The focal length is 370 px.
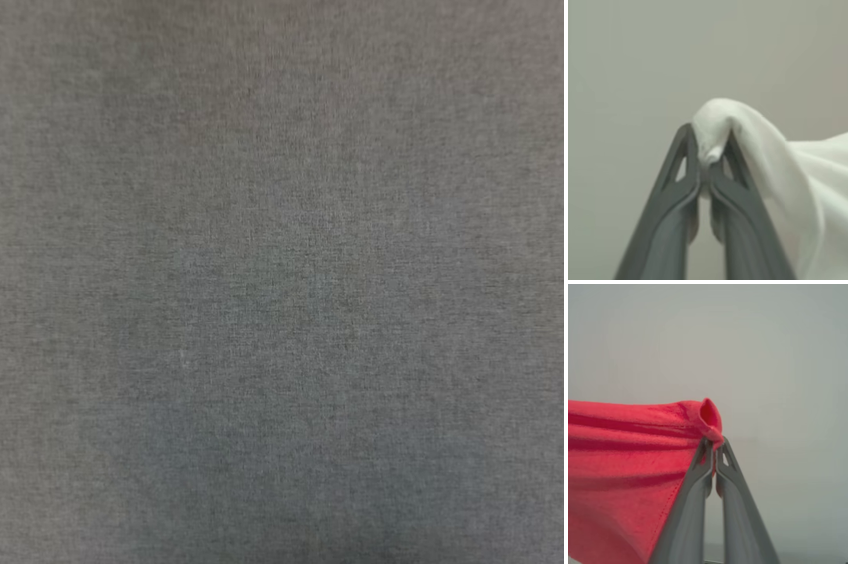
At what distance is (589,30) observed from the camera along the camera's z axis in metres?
0.289

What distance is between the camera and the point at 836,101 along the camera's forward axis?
1.062 feet

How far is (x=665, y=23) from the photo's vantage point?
291 mm

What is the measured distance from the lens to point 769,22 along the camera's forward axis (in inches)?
11.74

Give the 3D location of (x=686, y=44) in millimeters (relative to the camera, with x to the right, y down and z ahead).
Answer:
(-18, -80, 298)

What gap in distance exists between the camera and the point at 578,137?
1.038ft

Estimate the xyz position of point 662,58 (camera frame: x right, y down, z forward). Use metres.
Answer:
(-0.038, -0.070, 0.300)

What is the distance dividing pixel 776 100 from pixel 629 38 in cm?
13.7

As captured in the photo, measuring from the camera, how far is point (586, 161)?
12.70 inches

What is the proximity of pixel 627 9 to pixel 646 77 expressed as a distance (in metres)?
0.058

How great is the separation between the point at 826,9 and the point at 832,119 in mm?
97

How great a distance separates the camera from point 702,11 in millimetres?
291

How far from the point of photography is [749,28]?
0.298 metres

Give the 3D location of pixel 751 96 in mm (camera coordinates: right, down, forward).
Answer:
(39, -39, 317)

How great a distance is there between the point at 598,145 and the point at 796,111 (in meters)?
0.178

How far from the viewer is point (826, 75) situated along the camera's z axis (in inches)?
12.44

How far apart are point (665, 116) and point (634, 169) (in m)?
0.057
